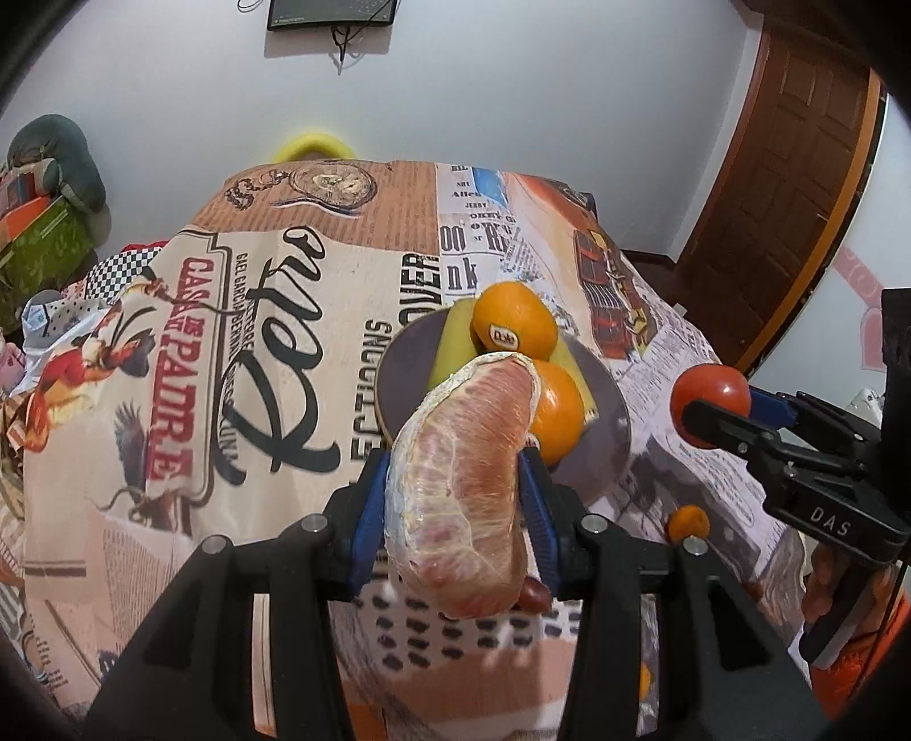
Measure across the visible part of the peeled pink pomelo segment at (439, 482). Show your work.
Physical span ≈ 4.0 cm
Opposite edges: (387, 479), (517, 488)
Apparent span = √((517 − 387)² + (488 − 479)²) = 130 px
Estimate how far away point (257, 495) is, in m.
0.178
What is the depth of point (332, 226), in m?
0.373
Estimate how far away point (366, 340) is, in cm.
28.1
